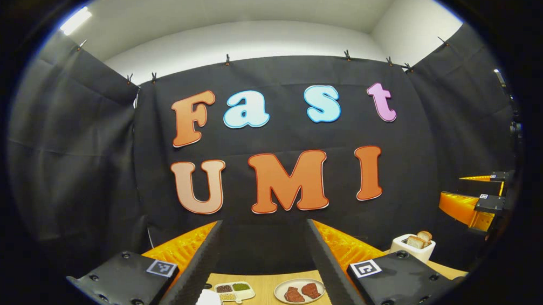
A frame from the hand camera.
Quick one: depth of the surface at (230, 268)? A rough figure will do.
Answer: 68 cm.
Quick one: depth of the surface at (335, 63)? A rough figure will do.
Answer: 84 cm.
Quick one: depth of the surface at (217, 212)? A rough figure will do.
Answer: 77 cm.
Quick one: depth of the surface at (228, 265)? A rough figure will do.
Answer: 68 cm.
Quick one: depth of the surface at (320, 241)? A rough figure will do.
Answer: 11 cm.
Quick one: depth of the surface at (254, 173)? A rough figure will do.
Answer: 78 cm.
